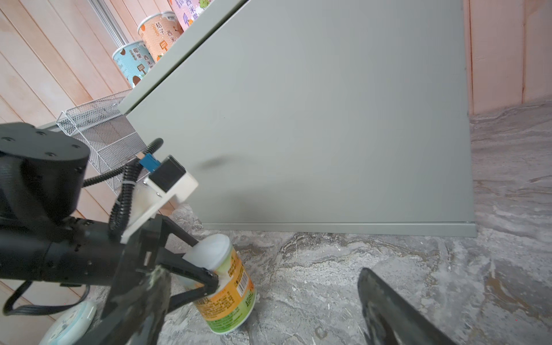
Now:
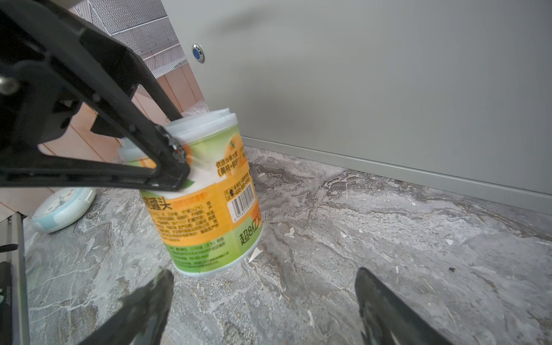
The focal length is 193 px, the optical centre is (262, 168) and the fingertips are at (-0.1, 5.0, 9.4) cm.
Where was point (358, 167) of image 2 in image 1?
[303, 229]
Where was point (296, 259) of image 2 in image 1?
[261, 320]
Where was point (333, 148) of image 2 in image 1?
[282, 219]
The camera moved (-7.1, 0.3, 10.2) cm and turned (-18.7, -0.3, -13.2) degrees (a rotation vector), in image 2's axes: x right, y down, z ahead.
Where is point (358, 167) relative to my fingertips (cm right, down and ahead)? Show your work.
In image 1: (303, 229)
Lens distortion: small
With the camera's turn undone = (303, 229) rotated by (18.7, 0.3, 13.2) degrees = (295, 172)
Disparity in x = 295 - 358 = -63 px
Pixels from centre = 295 - 262 = 33 px
Depth = (focal length × move right - pixels from centre × move ahead) / disparity = (193 × (-7.1) - 33 × 10.2) / (-63) = (-1370.3 - 336.6) / (-63) = -1706.9 / (-63) = 27.1 cm
Right of the camera = (x - centre x) × depth / focal length = (358 - 262) × 27.1 / 193 = 13.5 cm
Down from the camera = (y - centre y) × depth / focal length = (167 - 168) × 27.1 / 193 = -0.1 cm
From the fingertips = (right, down, depth) - fingertips = (13.5, -0.1, 27.1) - (-0.1, 5.0, 9.4) = (13.6, -5.1, 17.7) cm
Between the fingers? no
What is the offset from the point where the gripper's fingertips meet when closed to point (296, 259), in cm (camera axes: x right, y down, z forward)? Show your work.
In image 1: (261, 320)
Lens distortion: small
With the camera's turn undone = (261, 320) rotated by (18.7, 0.3, 13.2) degrees = (240, 234)
Disparity in x = 240 - 296 = -56 px
Pixels from centre = 240 - 262 = -22 px
Depth = (focal length × move right - pixels from centre × move ahead) / disparity = (193 × (-7.1) - (-22) × 10.2) / (-56) = (-1370.3 - (-224.4)) / (-56) = -1145.9 / (-56) = 20.5 cm
Right of the camera ≈ 3.6 cm
Down from the camera ≈ 9.0 cm
From the fingertips = (right, down, depth) - fingertips = (3.6, 9.0, 20.5) - (-0.1, 5.0, 9.4) = (3.7, 4.0, 11.1) cm
Between the fingers? no
